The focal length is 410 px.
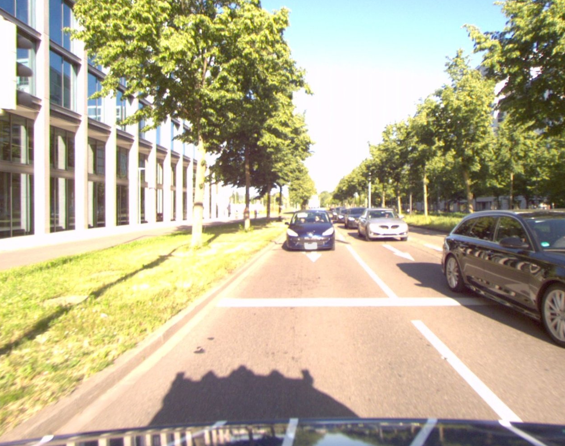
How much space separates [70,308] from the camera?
6551 mm

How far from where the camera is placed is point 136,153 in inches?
1310

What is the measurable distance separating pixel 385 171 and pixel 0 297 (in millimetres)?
38296

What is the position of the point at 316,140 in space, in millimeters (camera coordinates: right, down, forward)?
(2739, -6482, 32175)

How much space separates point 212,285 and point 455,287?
4.59 metres

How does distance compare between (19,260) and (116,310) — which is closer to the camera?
(116,310)

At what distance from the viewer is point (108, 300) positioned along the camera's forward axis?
6908 millimetres

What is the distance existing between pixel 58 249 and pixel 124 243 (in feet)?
10.5

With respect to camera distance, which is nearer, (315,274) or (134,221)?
(315,274)

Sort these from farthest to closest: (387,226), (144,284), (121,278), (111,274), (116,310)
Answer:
(387,226) > (111,274) > (121,278) > (144,284) > (116,310)

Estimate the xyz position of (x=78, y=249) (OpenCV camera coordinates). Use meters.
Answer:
(-8.34, 1.08, 17.17)

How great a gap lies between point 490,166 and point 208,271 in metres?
47.1

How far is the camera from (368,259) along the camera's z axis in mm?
12870

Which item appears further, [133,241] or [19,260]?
[133,241]

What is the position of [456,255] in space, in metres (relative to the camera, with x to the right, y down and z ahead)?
(2.97, 0.55, 6.90)

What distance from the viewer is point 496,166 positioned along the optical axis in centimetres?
4289

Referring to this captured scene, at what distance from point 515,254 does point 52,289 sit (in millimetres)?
8272

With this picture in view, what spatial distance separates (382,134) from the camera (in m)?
42.2

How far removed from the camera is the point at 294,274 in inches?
398

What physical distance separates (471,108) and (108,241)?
19.5m

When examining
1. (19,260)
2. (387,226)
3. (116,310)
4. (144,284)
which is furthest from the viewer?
(387,226)

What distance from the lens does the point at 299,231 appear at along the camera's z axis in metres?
15.0

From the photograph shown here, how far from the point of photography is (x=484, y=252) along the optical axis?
5.71 m
